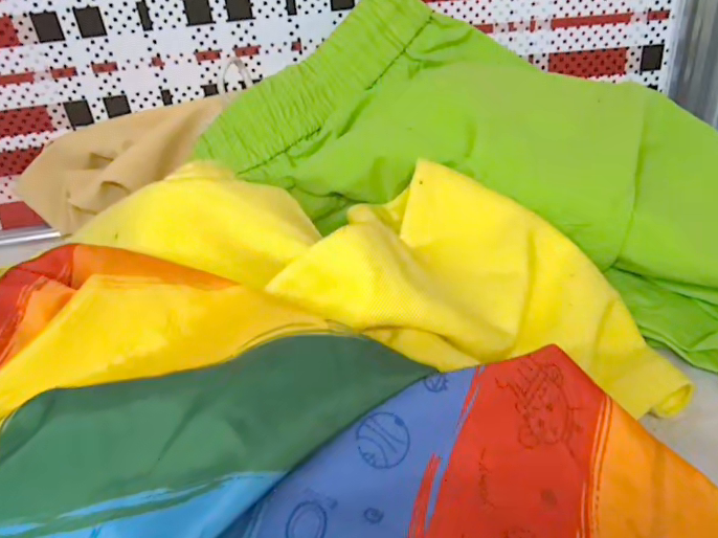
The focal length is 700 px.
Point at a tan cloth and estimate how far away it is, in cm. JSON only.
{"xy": [112, 158], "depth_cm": 56.2}
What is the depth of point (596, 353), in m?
0.375
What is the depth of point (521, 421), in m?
0.258
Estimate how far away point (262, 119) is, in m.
0.481
